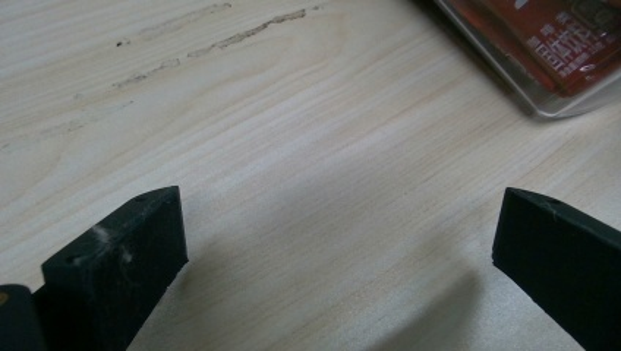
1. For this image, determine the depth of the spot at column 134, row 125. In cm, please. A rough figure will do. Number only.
12
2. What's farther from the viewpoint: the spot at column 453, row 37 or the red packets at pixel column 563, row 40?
spot at column 453, row 37
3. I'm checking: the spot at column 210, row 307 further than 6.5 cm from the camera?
Yes.
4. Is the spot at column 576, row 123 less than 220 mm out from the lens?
Yes.
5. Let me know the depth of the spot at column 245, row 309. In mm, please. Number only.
94
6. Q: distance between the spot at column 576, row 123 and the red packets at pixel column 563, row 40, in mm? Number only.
38
